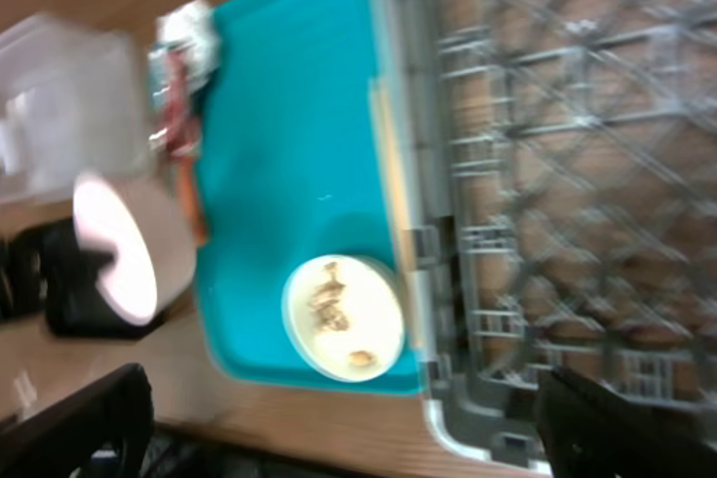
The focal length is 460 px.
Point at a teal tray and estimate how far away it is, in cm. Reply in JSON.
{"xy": [287, 170], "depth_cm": 47.7}
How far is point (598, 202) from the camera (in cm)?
33.0
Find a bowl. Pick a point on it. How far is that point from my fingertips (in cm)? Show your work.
Where the fingertips would meet: pixel (343, 390), depth ≈ 9.5 cm
Bowl: pixel (369, 302), depth ≈ 43.8 cm
Ahead = object depth - fingertip depth = 43.8 - 9.5 = 34.3 cm
Right of the fingertips ≈ 2.3 cm
Down from the fingertips ≈ 4.0 cm
Straight-line distance = √(ahead² + right² + down²) = √(34.3² + 2.3² + 4.0²) = 34.6 cm
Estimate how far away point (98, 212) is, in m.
0.379
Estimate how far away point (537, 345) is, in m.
0.367
